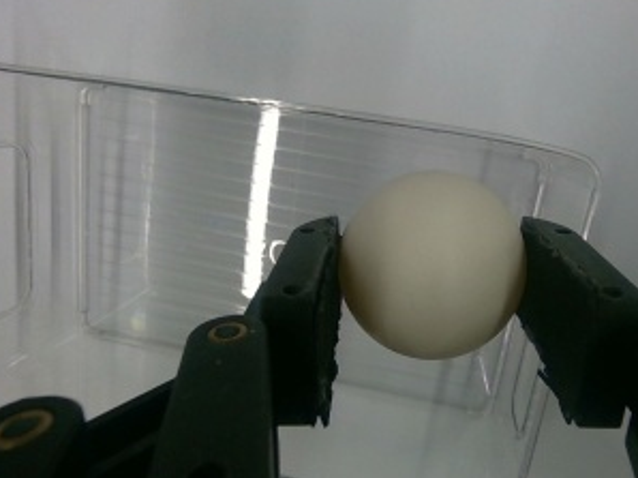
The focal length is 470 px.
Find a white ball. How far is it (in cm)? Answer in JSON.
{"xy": [431, 251], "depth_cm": 8.1}
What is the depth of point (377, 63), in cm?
24.0
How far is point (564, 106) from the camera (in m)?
0.23
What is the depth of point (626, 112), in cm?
23.3
